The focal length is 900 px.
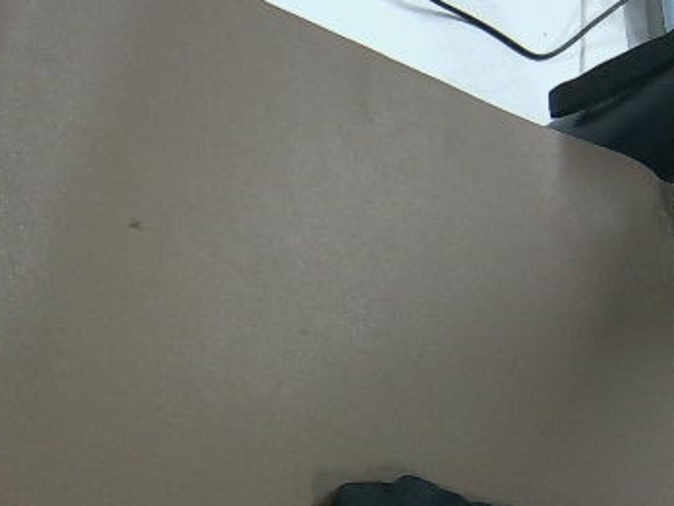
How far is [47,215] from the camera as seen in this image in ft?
0.941

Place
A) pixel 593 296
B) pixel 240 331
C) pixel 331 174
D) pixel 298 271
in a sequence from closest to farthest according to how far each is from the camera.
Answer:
pixel 240 331
pixel 298 271
pixel 331 174
pixel 593 296

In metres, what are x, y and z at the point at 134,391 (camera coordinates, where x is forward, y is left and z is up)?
(0.281, 0.065, -0.044)

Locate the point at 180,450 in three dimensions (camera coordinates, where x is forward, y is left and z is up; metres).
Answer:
(0.281, 0.050, -0.063)

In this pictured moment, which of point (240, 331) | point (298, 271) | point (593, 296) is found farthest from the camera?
point (593, 296)

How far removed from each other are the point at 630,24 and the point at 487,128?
0.310 meters

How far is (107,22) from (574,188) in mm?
215

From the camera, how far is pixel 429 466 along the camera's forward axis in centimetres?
32.7

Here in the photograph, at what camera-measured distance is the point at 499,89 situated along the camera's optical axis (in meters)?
0.578

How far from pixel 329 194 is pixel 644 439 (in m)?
0.165

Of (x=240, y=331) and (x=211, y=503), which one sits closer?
(x=211, y=503)

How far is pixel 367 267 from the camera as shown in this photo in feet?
1.130

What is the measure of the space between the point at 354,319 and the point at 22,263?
122mm

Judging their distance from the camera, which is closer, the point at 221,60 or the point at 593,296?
the point at 221,60

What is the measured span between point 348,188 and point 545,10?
0.333 metres

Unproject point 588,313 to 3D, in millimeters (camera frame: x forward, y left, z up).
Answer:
(392, -104, -26)

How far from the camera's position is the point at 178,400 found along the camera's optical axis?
287mm

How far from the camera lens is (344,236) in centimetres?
34.4

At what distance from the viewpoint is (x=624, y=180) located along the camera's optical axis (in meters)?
0.431

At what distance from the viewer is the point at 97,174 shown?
0.988 ft

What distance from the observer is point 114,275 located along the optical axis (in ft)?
0.956

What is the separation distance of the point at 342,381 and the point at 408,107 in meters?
0.127
